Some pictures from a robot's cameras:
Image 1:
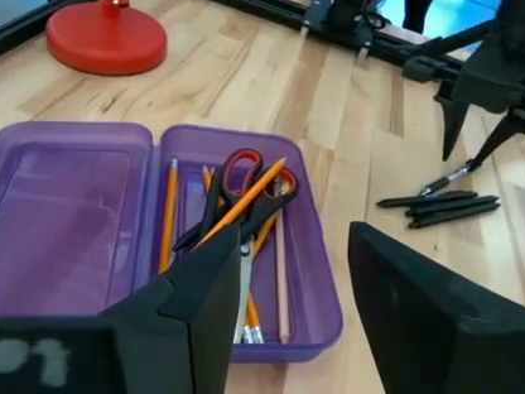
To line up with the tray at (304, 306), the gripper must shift right.
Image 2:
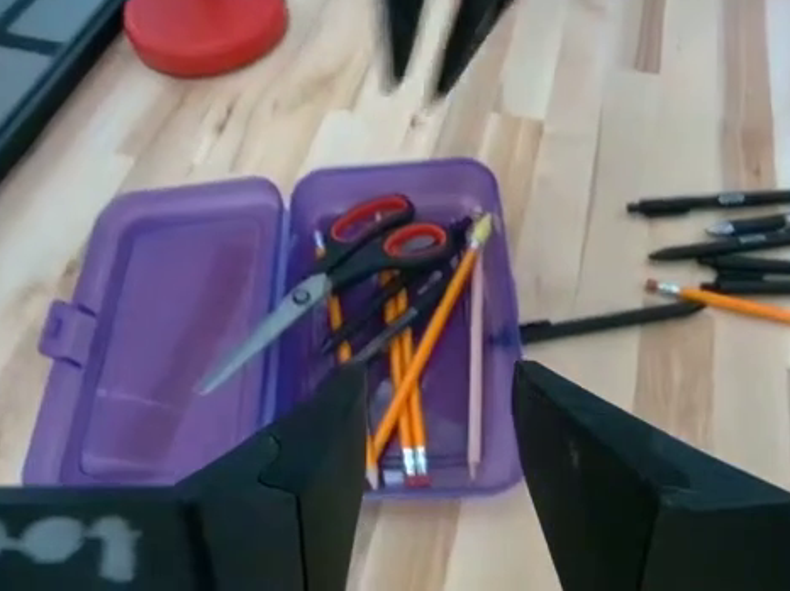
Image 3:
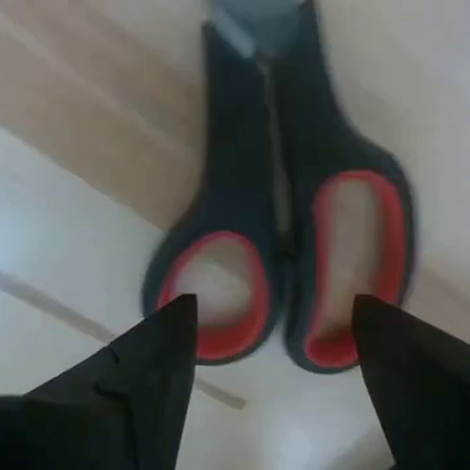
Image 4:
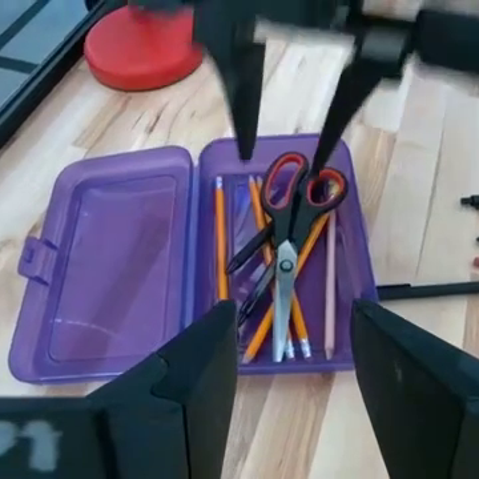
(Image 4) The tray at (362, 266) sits 0.255 m from the gripper's fingertips.
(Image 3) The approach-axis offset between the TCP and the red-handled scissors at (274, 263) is 0.012 m.
